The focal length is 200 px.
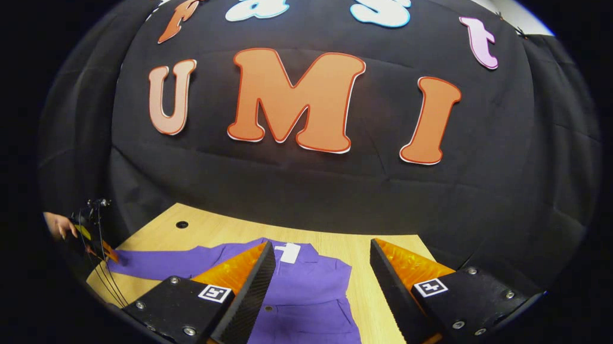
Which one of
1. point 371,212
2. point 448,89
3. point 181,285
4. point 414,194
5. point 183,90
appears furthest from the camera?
point 371,212

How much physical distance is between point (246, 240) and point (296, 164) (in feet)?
1.200

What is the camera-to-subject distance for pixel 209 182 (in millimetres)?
661

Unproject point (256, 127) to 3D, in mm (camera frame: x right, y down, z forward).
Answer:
(-140, -141, 517)

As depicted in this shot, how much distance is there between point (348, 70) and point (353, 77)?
26 millimetres

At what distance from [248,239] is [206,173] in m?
0.313

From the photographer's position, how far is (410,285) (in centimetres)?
7.5

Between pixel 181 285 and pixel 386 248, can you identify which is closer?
pixel 181 285

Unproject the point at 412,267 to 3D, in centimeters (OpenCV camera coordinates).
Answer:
(6.4, 6.8, 9.3)

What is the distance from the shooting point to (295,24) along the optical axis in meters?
0.373

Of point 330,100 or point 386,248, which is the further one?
point 330,100

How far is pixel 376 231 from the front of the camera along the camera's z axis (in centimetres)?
71.9

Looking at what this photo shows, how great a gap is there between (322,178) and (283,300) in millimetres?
416

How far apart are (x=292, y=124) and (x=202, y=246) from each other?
531 mm

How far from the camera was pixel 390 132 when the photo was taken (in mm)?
488

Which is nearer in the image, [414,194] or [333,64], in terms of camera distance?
[333,64]

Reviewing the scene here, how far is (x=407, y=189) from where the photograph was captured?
58.5 cm

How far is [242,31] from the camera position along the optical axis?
1.282 feet

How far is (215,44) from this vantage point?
0.410m

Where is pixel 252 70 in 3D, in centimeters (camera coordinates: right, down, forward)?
(-14.8, -30.6, 43.7)

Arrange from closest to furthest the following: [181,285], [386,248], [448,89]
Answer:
[181,285]
[386,248]
[448,89]

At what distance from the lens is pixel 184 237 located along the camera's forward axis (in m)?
0.565

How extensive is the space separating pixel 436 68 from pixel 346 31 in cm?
28.0
